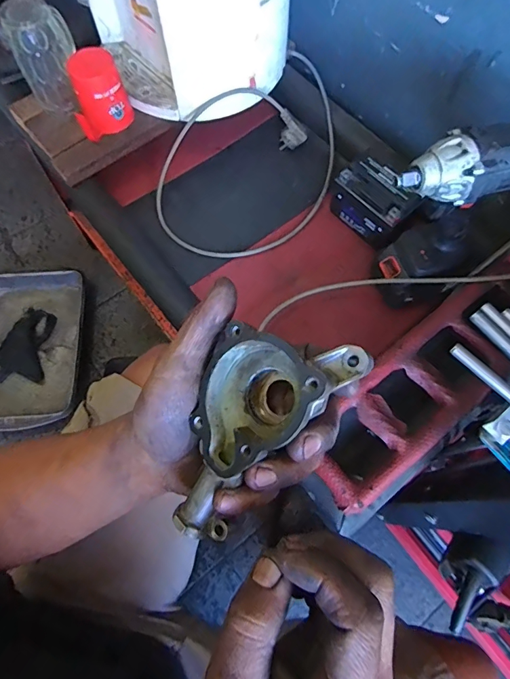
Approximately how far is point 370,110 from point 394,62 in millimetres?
82

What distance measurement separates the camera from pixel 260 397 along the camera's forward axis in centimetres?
25.1

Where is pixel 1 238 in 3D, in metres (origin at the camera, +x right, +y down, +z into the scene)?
(-0.626, -0.248, 1.029)

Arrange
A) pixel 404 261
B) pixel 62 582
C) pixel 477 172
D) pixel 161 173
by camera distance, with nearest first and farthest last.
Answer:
pixel 477 172 → pixel 62 582 → pixel 404 261 → pixel 161 173

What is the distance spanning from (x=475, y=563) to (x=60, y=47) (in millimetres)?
805

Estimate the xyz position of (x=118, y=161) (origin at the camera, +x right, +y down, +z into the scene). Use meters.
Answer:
(-0.208, -0.271, 0.636)

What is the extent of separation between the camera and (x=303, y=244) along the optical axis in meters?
0.631

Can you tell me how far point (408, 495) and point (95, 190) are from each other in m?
0.622

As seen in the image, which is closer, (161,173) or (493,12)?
(493,12)

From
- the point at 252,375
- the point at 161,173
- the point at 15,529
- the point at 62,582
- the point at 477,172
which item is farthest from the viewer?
the point at 161,173

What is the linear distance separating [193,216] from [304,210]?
174 mm

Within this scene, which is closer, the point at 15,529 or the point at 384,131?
the point at 15,529

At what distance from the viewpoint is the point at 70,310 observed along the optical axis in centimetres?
94.2

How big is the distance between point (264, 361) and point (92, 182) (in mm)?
526

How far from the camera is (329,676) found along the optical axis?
167 millimetres

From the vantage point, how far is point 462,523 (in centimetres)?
46.5

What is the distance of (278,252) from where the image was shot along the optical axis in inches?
24.66

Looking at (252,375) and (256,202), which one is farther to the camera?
(256,202)

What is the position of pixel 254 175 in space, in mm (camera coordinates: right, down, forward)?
(-1, -273, 693)

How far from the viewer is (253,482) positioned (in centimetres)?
22.3

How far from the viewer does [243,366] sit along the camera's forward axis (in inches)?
9.65

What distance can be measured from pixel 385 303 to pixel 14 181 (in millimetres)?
1041

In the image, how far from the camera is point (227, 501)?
0.736 ft
